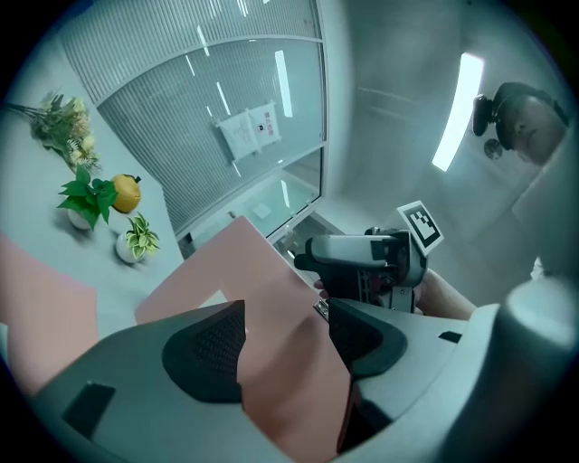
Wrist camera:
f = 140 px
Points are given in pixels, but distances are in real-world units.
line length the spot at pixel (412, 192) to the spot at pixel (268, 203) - 241.3 cm
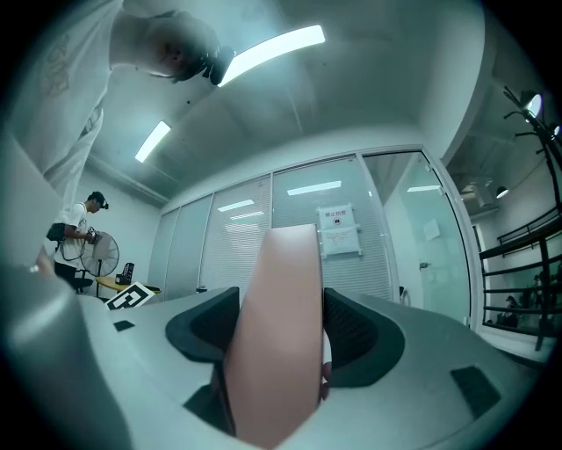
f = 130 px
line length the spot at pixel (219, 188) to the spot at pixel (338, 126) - 210.5 cm
